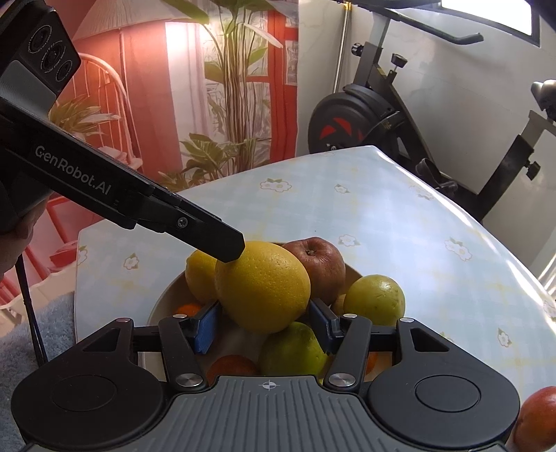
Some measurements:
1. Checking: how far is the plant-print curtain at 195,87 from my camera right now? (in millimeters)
551 millimeters
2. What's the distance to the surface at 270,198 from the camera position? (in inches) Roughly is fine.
14 inches
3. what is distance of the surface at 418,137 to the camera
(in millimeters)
671 millimeters
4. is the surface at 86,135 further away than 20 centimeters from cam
Yes
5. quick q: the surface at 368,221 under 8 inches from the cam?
No
